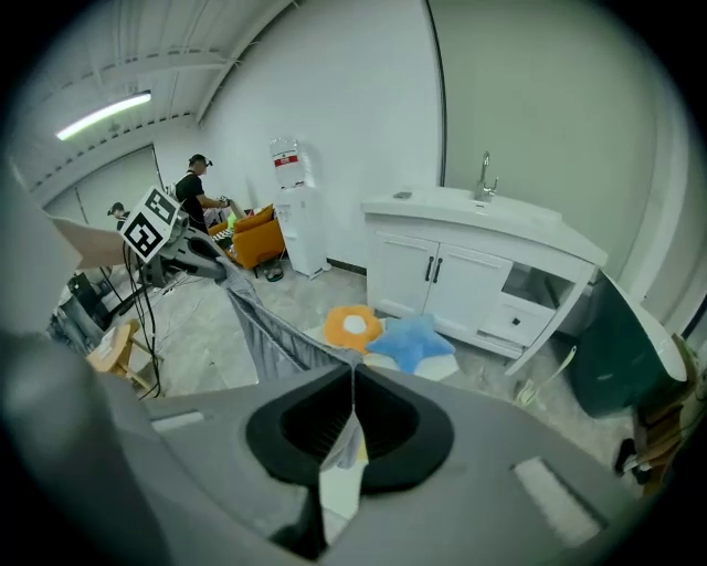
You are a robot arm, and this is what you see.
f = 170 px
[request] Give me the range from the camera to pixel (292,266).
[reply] 193.2 centimetres.
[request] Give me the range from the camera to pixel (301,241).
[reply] 149.2 centimetres.
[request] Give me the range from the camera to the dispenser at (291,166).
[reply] 118.7 centimetres.
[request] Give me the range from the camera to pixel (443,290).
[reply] 69.7 centimetres.
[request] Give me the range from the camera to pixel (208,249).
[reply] 25.8 centimetres.
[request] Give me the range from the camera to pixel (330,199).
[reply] 137.3 centimetres.
